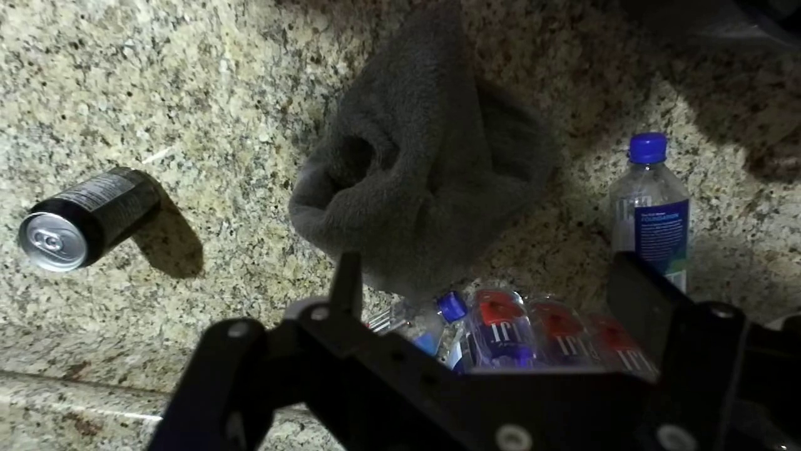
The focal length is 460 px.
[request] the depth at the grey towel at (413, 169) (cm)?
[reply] approx. 33.9 centimeters
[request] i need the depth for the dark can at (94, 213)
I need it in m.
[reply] approx. 0.392 meters
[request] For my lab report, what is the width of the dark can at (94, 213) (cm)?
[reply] approx. 6.4 centimeters
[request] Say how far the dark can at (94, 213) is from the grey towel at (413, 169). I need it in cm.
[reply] approx. 27.7 centimeters
